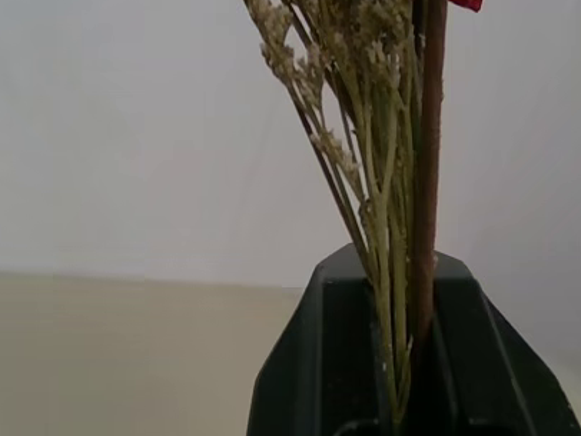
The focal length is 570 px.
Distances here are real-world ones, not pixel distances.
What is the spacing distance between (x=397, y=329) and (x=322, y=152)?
2.7 cm

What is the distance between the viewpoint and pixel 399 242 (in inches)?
2.72

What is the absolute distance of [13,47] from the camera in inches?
17.56

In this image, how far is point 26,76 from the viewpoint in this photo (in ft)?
1.50

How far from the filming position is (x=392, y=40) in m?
0.07

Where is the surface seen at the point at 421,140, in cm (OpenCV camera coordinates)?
(1.6, -1.0, 7.0)

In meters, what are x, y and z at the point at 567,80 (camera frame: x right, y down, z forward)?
(0.395, -0.196, 0.778)

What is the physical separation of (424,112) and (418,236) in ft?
0.05

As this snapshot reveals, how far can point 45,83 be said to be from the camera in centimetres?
46.6

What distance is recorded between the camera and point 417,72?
0.07 meters

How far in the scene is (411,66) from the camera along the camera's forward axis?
0.07 metres

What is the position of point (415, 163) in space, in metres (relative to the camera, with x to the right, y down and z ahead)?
(0.016, -0.007, 0.070)

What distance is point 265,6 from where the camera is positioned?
8.3 centimetres

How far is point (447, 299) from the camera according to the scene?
0.223ft
